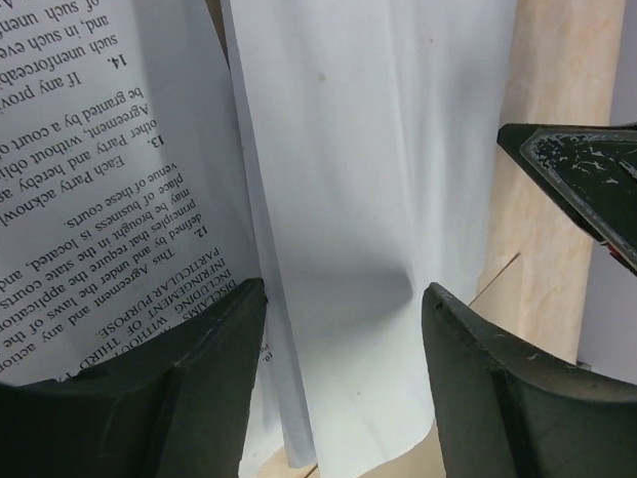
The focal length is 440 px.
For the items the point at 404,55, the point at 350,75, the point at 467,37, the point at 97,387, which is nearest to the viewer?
the point at 97,387

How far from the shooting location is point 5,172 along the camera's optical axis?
0.10 m

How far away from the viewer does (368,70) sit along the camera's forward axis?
0.546 feet

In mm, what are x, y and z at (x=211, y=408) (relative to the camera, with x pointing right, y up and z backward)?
(-22, -36, -94)

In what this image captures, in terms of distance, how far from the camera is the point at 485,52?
0.757ft

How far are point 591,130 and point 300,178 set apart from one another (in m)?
0.12

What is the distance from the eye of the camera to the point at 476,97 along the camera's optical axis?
23.5 cm

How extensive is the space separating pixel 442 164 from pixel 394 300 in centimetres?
7.7

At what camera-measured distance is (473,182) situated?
0.25 metres

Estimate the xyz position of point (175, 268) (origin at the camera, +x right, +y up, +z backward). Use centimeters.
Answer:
(-4.3, -0.9, -13.5)

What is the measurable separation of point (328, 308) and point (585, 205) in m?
0.11

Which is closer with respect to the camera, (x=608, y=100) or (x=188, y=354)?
(x=188, y=354)

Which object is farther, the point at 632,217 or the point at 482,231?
the point at 482,231

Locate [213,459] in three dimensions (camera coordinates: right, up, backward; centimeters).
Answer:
(-2.2, -4.7, -9.6)

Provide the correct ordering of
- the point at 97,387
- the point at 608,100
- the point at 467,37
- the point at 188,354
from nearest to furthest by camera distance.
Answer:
the point at 97,387, the point at 188,354, the point at 467,37, the point at 608,100

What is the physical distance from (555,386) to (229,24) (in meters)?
0.12

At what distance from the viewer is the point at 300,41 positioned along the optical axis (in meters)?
0.14

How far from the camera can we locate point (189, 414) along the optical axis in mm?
81

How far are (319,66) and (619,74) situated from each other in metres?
0.51

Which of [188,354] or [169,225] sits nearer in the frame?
[188,354]

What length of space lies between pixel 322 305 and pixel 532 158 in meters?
0.10

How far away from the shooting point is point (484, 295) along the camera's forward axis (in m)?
0.31

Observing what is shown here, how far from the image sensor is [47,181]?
0.348 ft
